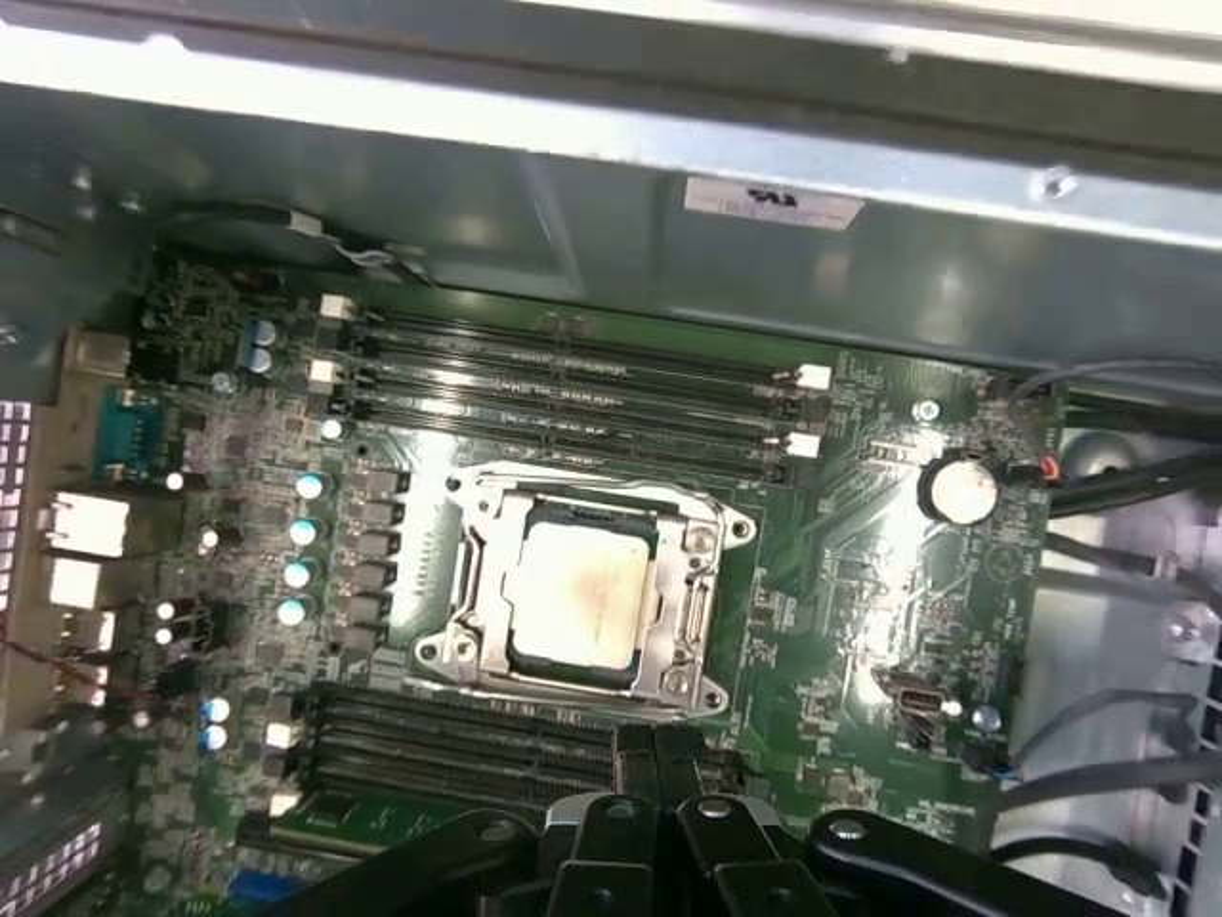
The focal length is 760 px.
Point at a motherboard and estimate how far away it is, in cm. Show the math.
Location: (489, 530)
Opposite edges: (149, 584), (1017, 693)
Size in the image = √((1017 - 149)² + (693 - 584)²) = 875 px
Actual size ≈ 29.0 cm
Depth = focal length · actual size / size in the image = 760 · 29.0 / 875 = 25.2 cm
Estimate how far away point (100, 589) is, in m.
0.230
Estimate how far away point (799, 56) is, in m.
0.094
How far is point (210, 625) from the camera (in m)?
0.247
